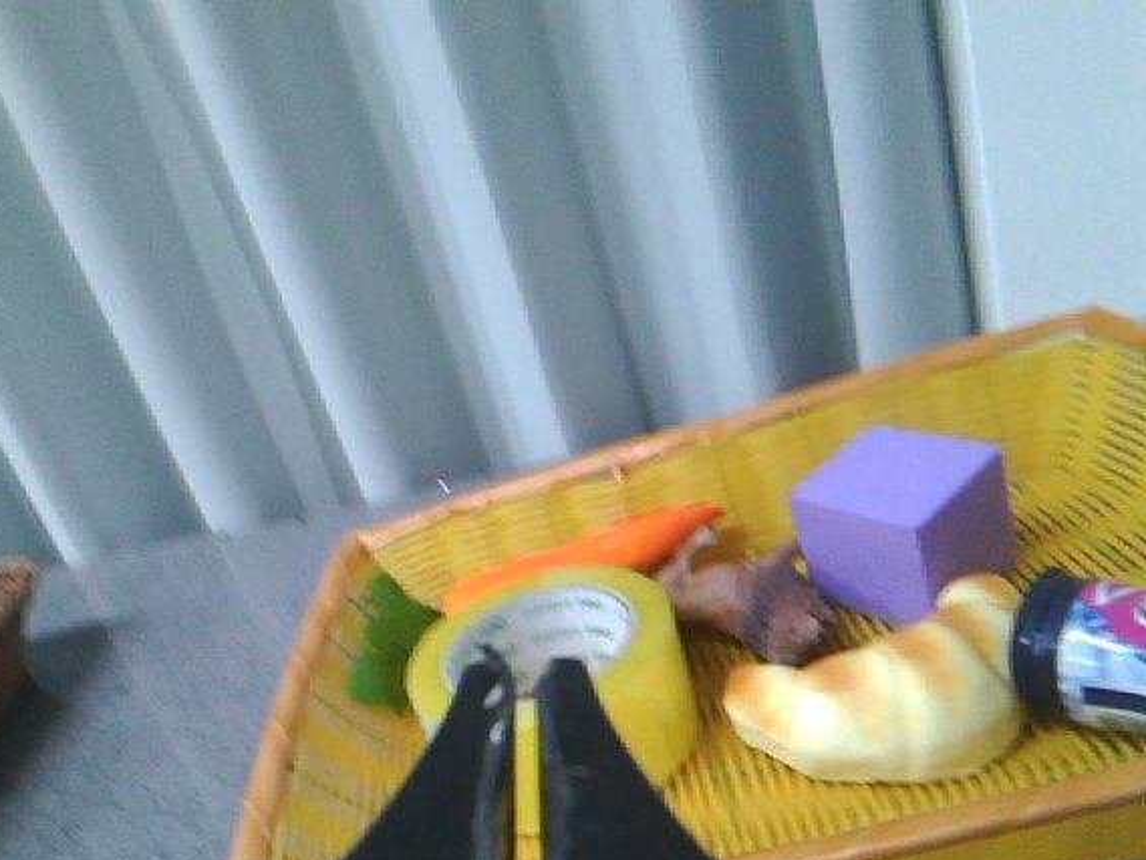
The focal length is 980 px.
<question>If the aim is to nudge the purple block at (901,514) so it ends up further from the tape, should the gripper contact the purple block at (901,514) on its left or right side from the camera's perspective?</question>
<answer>left</answer>
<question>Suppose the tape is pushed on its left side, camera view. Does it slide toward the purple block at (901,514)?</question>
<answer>yes</answer>
